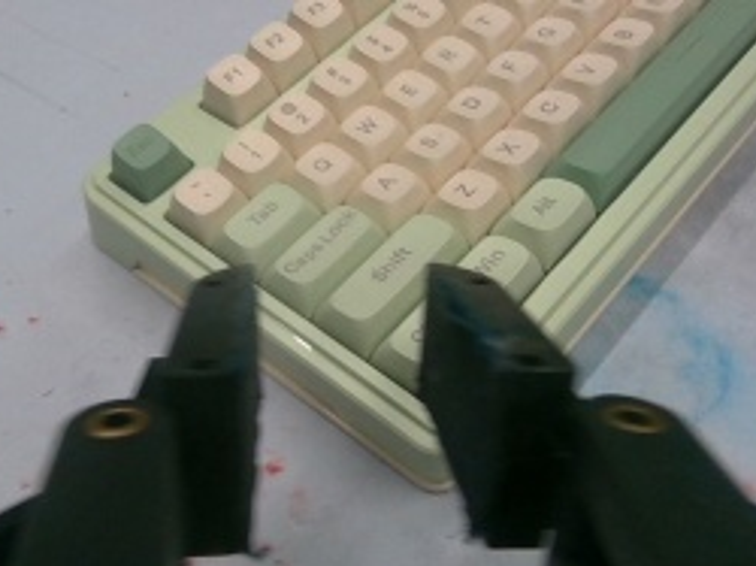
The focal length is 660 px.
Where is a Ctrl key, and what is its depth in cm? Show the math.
Location: (146, 158)
Opposite edges: (120, 187), (168, 140)
Span in pixels = sqrt((168 - 120)**2 + (187 - 140)**2) = 67 px
Physical span ~ 2.0 cm
Distance from the camera = focal length * physical span / span in pixels = 660 * 2.0 / 67 = 19.7 cm
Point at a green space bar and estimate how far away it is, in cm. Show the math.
Location: (624, 137)
Opposite edges: (647, 68), (691, 109)
Span in pixels = sqrt((691 - 647)**2 + (109 - 68)**2) = 60 px
Physical span ~ 1.7 cm
Distance from the camera = focal length * physical span / span in pixels = 660 * 1.7 / 60 = 18.7 cm
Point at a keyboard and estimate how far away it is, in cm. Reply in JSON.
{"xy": [494, 137], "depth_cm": 17.9}
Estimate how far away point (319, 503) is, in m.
0.164
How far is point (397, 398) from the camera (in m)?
0.150
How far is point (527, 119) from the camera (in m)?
0.180
